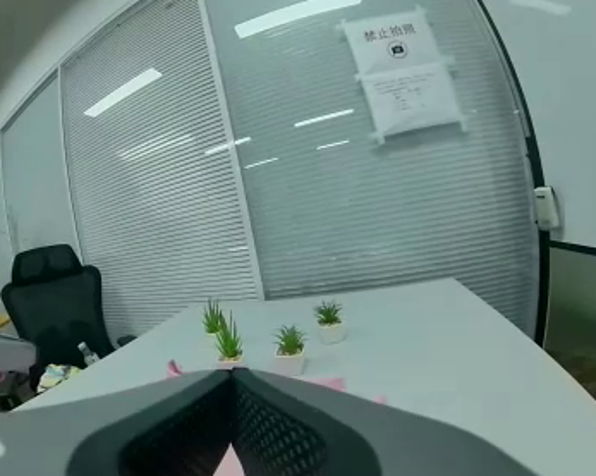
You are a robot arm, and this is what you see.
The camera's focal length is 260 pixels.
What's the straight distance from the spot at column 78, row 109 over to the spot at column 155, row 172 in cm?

79.0 cm

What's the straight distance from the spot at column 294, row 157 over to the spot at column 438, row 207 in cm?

54.1 cm

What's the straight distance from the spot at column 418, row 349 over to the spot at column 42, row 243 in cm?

219.4 cm

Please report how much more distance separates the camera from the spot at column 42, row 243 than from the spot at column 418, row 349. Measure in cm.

81.1 cm

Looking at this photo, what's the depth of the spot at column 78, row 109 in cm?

110.0 cm

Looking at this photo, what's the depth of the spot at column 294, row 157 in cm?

95.5 cm

